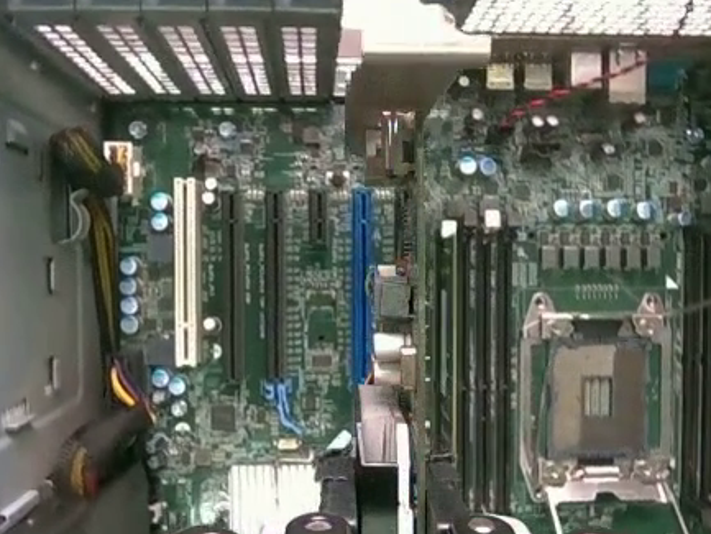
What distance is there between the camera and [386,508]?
130mm

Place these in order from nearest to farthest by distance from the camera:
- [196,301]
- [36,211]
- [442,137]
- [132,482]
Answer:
[36,211] < [132,482] < [196,301] < [442,137]

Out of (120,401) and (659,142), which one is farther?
(659,142)

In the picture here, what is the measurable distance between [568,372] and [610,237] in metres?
0.069

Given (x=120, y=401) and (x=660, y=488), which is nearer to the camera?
(x=120, y=401)

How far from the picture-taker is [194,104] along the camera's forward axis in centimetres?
30.8

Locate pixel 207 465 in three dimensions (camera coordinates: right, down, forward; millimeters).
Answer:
(-70, 94, 303)

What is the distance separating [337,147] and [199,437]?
0.504 feet

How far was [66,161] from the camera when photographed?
239 millimetres

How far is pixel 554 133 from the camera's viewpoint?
0.316m

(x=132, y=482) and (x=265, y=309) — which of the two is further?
(x=265, y=309)

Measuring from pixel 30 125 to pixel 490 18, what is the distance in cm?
18.1

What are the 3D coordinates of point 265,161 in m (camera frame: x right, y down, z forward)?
(-0.043, -0.050, 0.309)

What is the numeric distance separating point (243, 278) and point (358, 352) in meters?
0.064

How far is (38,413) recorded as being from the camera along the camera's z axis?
0.771ft

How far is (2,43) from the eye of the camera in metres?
0.211

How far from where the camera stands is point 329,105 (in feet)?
1.024

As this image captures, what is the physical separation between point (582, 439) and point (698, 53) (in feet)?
0.621

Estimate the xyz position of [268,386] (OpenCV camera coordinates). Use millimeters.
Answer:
(-40, 55, 296)

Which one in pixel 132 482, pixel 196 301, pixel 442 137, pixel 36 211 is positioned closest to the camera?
pixel 36 211

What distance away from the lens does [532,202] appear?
31.6 centimetres

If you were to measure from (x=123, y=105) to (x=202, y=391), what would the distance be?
14.0 centimetres

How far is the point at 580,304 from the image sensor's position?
31.6 cm
